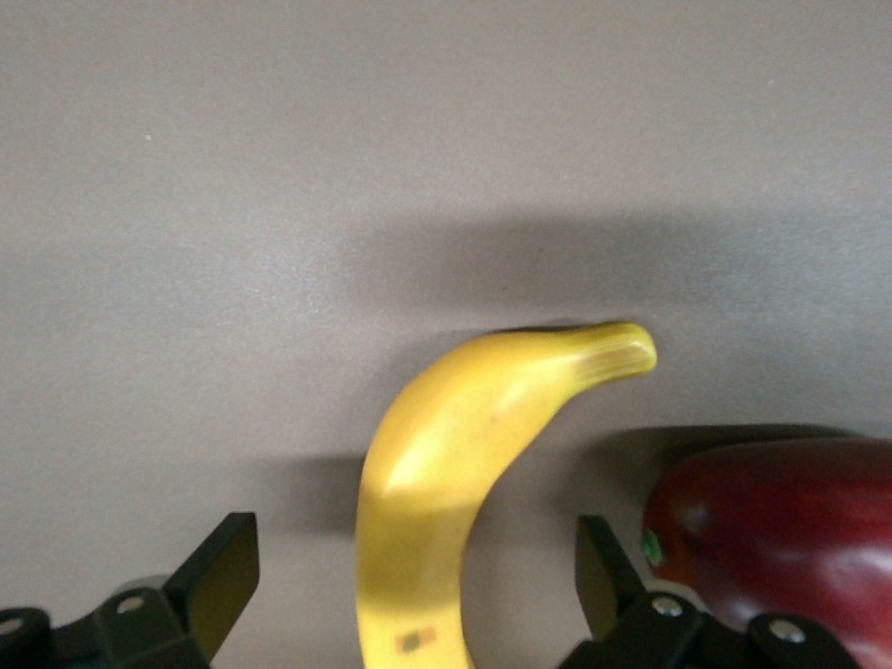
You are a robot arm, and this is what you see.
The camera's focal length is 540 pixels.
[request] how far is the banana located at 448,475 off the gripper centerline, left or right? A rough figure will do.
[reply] Right by 1 cm
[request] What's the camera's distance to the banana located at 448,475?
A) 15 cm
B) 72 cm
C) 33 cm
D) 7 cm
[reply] A
